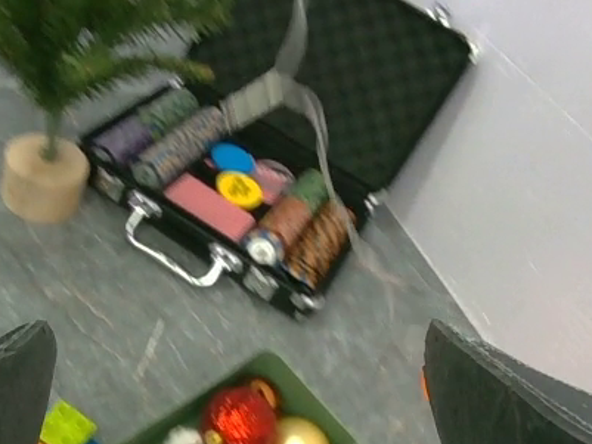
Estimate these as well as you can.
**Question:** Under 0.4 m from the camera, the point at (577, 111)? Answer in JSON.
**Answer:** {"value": false}

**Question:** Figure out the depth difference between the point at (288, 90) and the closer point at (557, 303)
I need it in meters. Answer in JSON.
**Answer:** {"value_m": 0.106}

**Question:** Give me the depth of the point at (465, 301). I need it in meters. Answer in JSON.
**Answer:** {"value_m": 0.762}

